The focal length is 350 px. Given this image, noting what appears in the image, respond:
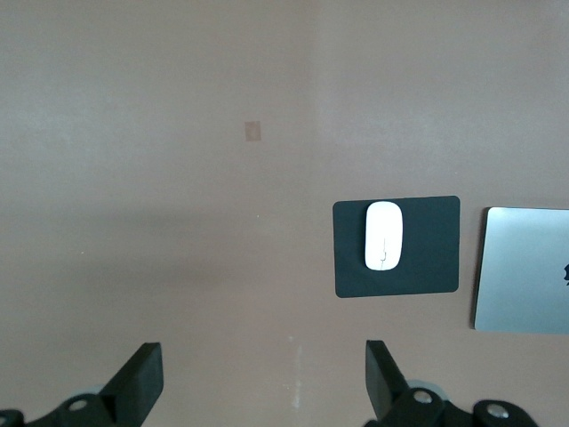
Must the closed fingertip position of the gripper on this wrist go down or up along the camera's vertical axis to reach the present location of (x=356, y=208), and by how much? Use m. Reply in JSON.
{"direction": "up", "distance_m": 0.076}

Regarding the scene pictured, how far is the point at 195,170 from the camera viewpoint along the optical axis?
1.809 feet

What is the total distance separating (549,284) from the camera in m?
0.573

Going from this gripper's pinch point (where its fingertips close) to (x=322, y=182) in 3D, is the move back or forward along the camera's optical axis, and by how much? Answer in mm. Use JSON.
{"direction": "forward", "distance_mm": 391}

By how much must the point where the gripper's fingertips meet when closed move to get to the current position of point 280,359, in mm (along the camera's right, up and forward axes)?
(-1, -185, 432)

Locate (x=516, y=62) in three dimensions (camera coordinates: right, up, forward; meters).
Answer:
(0.353, 0.239, 0.527)

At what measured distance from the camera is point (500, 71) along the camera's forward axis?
20.84 inches

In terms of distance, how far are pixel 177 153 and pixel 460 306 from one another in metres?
0.535

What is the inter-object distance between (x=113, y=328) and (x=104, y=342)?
30 millimetres

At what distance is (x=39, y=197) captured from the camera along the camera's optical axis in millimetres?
557

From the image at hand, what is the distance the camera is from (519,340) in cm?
59.1

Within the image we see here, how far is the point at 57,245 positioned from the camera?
56.8cm

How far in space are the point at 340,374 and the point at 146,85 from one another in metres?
0.576

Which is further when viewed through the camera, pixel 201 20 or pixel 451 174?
pixel 451 174

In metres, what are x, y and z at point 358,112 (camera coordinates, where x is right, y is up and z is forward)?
(0.112, 0.164, 0.539)

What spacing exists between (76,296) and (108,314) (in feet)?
0.201

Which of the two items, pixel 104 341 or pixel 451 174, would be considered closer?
pixel 451 174

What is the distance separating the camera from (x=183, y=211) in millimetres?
561

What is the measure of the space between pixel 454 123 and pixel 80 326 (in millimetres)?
707

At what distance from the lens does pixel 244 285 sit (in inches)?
22.74

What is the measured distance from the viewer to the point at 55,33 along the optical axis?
521 millimetres

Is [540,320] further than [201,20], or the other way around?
[540,320]

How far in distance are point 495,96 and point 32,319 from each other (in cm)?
84.8

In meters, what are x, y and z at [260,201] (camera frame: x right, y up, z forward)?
(-0.043, 0.026, 0.558)

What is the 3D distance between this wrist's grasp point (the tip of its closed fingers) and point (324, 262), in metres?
0.415
